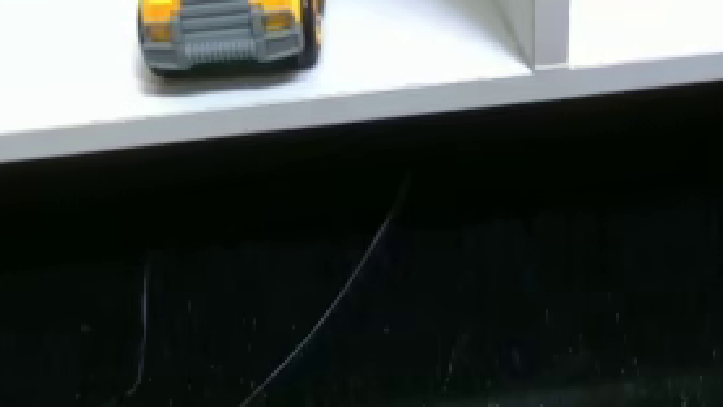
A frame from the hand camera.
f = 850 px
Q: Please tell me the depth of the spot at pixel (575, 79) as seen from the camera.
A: 30.3cm.
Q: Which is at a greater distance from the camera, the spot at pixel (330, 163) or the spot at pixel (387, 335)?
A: The spot at pixel (330, 163).
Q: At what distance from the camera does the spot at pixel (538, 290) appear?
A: 33.8cm.
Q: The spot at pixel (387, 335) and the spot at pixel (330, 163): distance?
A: 12.9cm.
